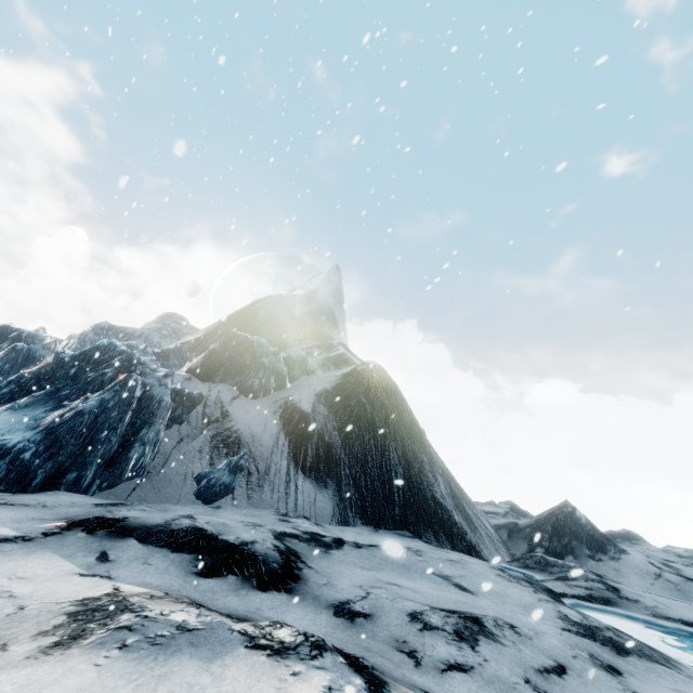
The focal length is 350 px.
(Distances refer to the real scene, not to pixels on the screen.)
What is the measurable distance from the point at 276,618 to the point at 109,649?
267 cm

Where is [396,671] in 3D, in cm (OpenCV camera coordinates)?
(57, 369, 393)

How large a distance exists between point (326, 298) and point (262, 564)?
40573 millimetres

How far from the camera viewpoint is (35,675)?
256 cm

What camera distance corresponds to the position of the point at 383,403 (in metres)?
22.2

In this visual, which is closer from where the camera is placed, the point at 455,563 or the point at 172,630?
the point at 172,630

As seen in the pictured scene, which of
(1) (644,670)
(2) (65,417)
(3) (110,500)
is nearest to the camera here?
(1) (644,670)

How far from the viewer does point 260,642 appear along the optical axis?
3340 mm

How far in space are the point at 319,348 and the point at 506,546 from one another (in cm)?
2066

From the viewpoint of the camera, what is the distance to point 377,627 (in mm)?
5164

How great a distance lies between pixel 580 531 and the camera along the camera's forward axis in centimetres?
2322

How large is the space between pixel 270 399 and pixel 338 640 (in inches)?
662

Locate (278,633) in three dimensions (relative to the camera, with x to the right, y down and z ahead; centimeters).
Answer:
(-70, 299, 361)

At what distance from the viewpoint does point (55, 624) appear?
3428mm

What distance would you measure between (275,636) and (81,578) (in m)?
3.28

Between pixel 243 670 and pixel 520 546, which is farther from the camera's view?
pixel 520 546

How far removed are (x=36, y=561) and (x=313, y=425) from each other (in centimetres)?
1405

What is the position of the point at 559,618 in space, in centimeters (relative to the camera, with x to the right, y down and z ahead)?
(456, 583, 742)

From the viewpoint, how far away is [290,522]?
11195 millimetres

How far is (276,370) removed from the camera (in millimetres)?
22891

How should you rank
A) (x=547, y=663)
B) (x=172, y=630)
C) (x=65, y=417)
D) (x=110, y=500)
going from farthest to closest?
(x=65, y=417)
(x=110, y=500)
(x=547, y=663)
(x=172, y=630)

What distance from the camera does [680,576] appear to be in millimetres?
19219

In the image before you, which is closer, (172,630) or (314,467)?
(172,630)
